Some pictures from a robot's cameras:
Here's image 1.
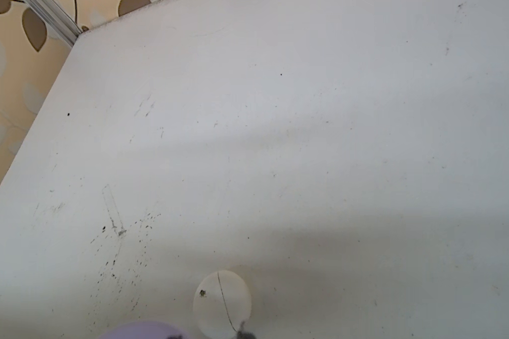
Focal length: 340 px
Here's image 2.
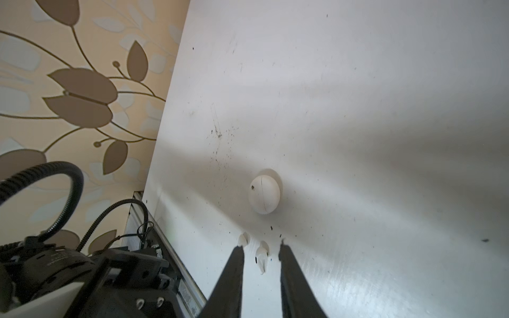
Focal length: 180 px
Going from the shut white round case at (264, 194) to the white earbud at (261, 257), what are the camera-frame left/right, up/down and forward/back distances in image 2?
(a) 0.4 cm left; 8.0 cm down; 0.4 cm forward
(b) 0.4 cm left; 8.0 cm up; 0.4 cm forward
a
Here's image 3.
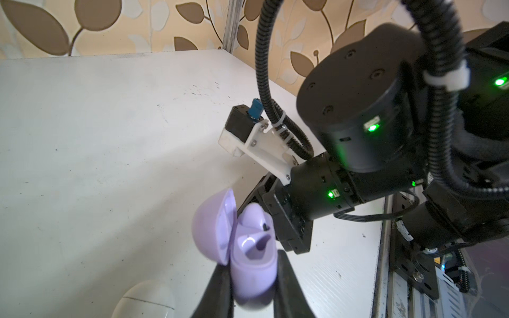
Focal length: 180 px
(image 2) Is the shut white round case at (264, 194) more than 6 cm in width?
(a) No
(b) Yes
a
